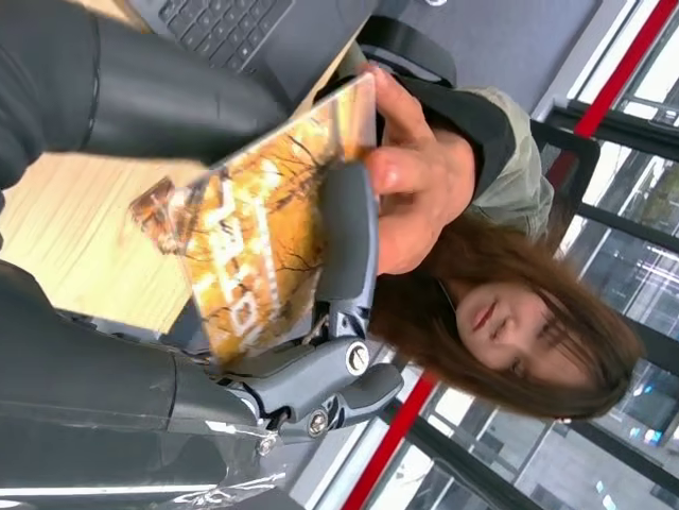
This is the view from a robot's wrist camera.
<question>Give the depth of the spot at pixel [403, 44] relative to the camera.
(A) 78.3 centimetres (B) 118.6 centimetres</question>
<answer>A</answer>
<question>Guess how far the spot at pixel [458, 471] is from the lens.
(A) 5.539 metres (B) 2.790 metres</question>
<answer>B</answer>
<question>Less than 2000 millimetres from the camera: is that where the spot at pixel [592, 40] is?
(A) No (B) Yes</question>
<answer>A</answer>
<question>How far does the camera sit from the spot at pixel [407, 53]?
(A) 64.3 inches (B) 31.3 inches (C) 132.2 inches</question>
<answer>B</answer>
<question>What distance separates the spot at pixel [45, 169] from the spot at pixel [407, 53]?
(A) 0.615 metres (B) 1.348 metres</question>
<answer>A</answer>
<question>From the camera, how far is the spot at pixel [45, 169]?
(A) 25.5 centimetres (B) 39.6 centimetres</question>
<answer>B</answer>
